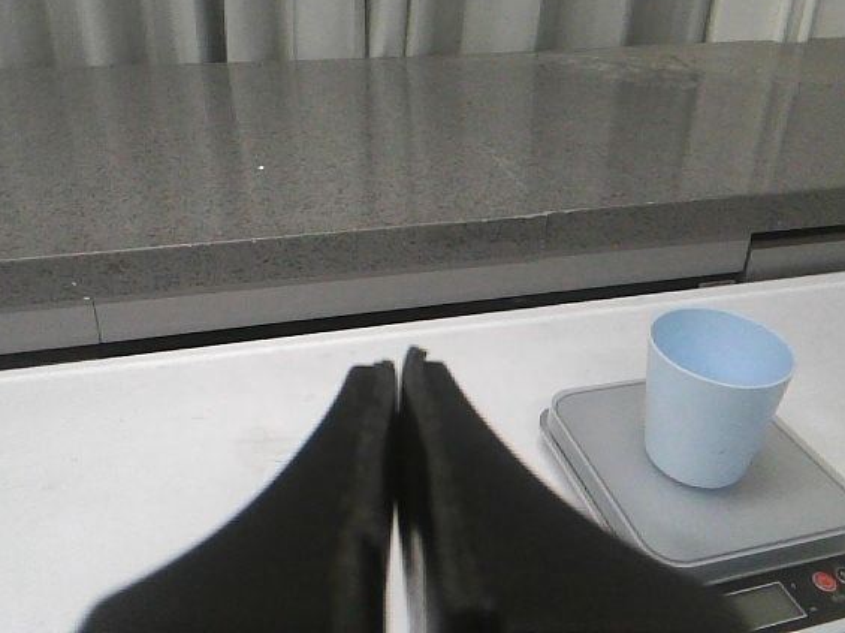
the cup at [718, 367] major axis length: 0.099m
